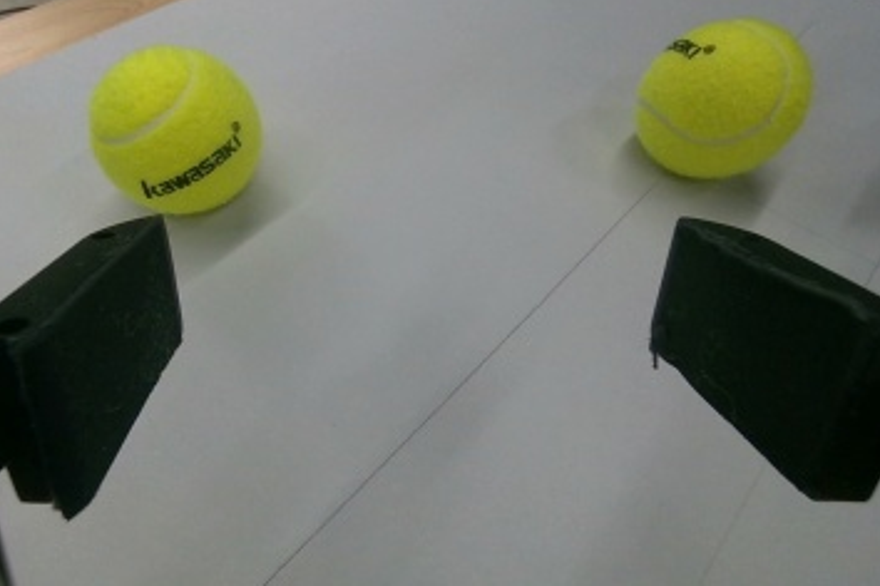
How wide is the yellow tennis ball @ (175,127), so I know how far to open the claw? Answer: Roughly 6.1 centimeters.
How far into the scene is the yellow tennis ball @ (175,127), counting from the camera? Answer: Depth: 19.2 centimeters.
